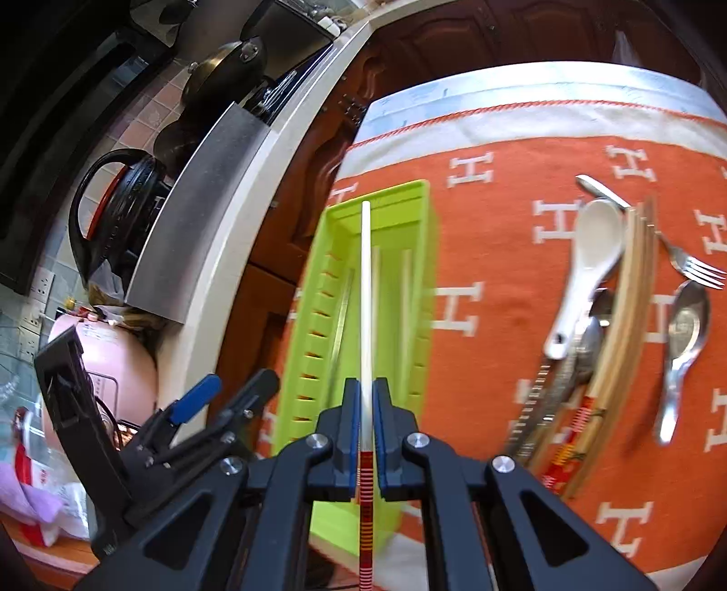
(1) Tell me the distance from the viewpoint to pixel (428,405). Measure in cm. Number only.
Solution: 20.1
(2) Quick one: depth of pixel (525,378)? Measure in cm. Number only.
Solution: 16.4
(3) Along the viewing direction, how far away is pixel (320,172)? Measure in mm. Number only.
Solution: 438
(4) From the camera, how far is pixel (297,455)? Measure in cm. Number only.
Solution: 7.2
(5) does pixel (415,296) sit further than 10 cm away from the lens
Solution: yes
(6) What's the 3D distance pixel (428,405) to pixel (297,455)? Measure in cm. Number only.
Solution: 14.9
